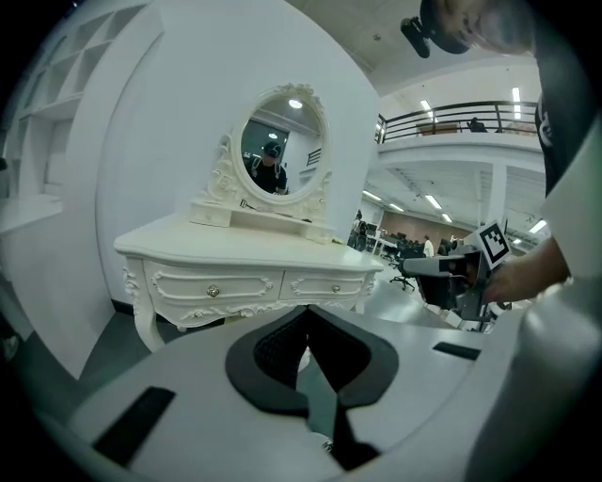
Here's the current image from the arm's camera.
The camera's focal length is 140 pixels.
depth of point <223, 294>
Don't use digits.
Thirty-five centimetres.
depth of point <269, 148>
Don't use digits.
Sixty-five centimetres.
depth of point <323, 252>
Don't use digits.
Fifty-nine centimetres.
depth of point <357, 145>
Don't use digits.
Eighty-three centimetres.
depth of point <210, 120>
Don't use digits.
Forty-seven centimetres.
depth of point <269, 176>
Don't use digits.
Sixty-nine centimetres.
